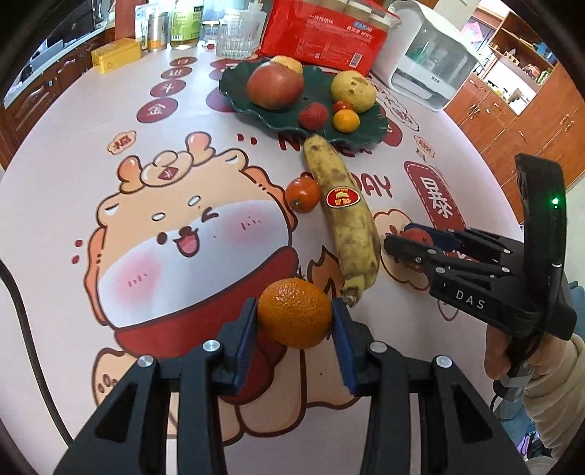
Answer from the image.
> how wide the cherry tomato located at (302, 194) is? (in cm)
I'd estimate 3.0 cm.
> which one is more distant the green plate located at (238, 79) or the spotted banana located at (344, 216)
The farther one is the green plate.
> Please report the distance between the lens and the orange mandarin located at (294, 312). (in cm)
It's 10.0 cm away.
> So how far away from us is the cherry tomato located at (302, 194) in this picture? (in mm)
Roughly 171 mm from the viewpoint.
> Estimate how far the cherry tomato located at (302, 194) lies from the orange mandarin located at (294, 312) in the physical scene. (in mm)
The distance is about 101 mm.
